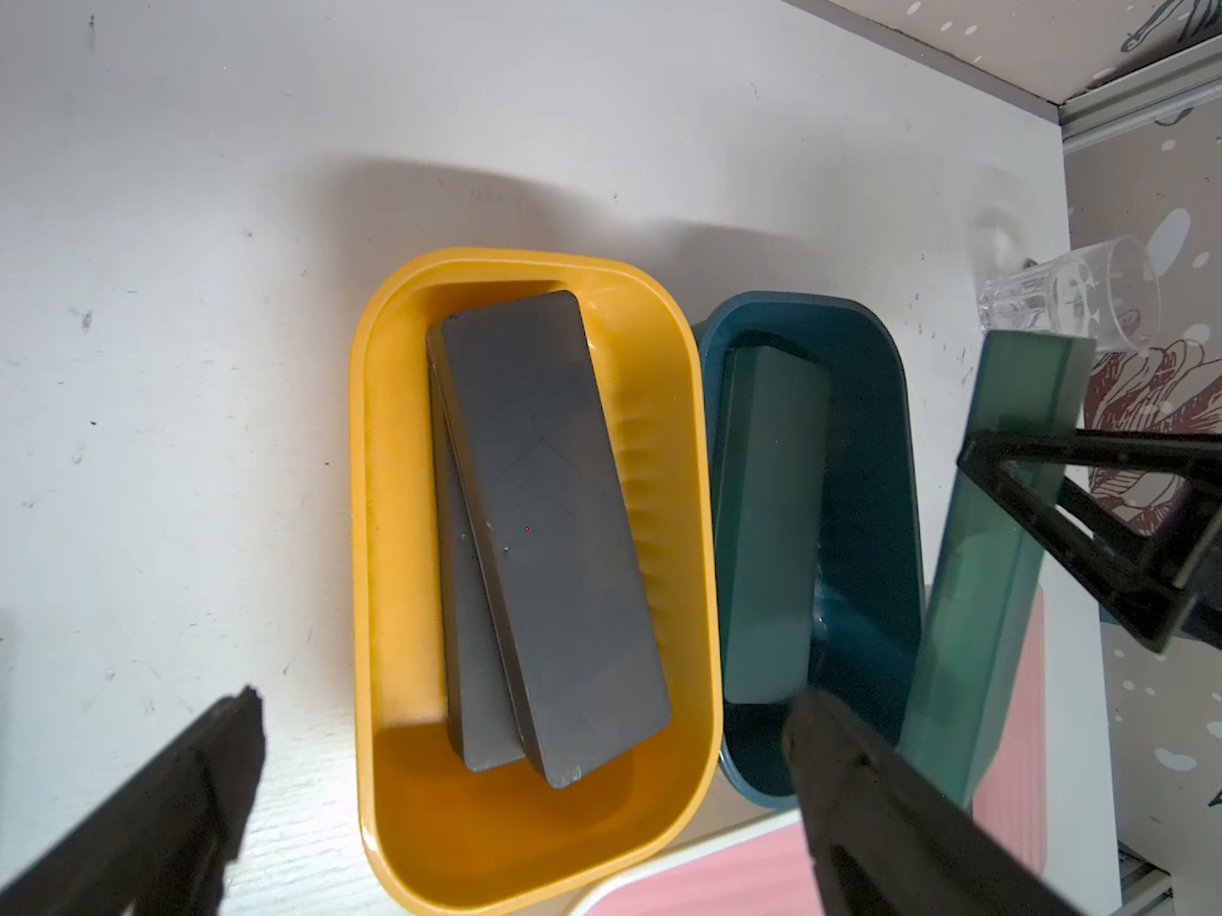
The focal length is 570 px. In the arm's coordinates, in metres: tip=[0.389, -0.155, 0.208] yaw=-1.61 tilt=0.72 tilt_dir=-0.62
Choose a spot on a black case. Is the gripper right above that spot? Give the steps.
Black case: at (511, 358)
Going straight down, the gripper lands at: (375, 583)
Error right in the picture: about 0.056 m
Error up in the picture: about 0.082 m
Picture right, in the arm's axes = (cos(yaw), sin(yaw)) = (cos(-1.61), sin(-1.61)) = (-0.039, -0.999)
Picture up, in the arm's axes = (-sin(yaw), cos(yaw)) = (0.999, -0.039)
Move = error right * picture right + error up * picture up = 0.056 * (-0.039, -0.999) + 0.082 * (0.999, -0.039) = (0.080, -0.059) m
New position = tip + move = (0.389, -0.155) + (0.080, -0.059) = (0.469, -0.214) m
Distance to move = sqrt(0.080^2 + (-0.059)^2) = 0.099 m
Lined up (within 0.02 m)? 0.099 >= 0.02, so no
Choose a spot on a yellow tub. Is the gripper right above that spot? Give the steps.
Yellow tub: at (477, 843)
Going straight down, the gripper lands at: (375, 583)
Error right in the picture: about 0.050 m
Error up in the picture: about -0.107 m
Picture right, in the arm's axes = (cos(yaw), sin(yaw)) = (cos(-1.61), sin(-1.61)) = (-0.039, -0.999)
Picture up, in the arm's axes = (-sin(yaw), cos(yaw)) = (0.999, -0.039)
Move = error right * picture right + error up * picture up = 0.050 * (-0.039, -0.999) + (-0.107) * (0.999, -0.039) = (-0.109, -0.046) m
New position = tip + move = (0.389, -0.155) + (-0.109, -0.046) = (0.280, -0.201) m
Distance to move = sqrt((-0.109)^2 + (-0.046)^2) = 0.118 m
Lined up (within 0.02 m)? 0.118 >= 0.02, so no
